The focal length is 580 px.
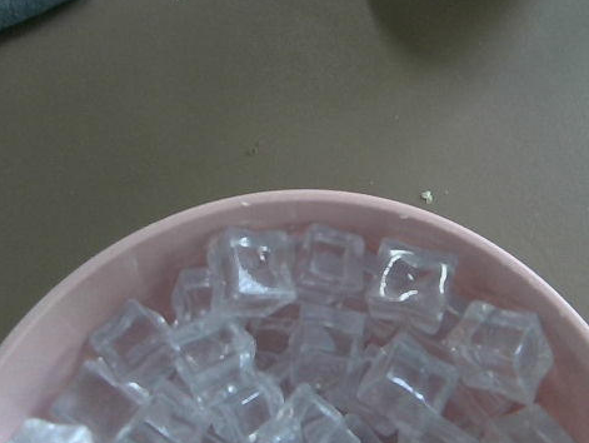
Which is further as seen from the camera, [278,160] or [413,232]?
[278,160]

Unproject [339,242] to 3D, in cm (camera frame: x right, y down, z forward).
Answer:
(1.5, 0.7, 18.6)

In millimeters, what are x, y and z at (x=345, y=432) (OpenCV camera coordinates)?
(18, 72, 199)

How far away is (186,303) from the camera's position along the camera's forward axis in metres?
0.198

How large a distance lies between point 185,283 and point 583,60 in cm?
22.3

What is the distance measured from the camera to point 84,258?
0.266m

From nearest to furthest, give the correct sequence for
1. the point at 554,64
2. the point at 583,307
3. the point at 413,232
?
the point at 413,232, the point at 583,307, the point at 554,64

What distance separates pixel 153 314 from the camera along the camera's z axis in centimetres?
19.9

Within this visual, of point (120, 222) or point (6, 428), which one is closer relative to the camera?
point (6, 428)

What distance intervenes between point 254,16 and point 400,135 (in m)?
0.094

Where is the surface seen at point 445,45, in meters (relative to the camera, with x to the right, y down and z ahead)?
(0.075, -0.088, 0.283)

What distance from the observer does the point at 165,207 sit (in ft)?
0.887

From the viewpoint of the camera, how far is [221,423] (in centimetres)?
19.4

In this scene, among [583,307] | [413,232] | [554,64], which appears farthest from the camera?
[554,64]

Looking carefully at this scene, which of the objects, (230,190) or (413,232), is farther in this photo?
(230,190)

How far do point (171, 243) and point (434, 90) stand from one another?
0.164 meters

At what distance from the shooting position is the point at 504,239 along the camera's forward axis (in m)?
0.265

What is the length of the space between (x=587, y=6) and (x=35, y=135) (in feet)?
0.919

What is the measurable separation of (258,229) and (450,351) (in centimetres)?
7.3

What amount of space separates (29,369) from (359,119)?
0.577 feet

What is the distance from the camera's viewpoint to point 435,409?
0.195m

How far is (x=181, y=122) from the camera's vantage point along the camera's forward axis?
27.7 centimetres

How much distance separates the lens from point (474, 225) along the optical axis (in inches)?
10.49
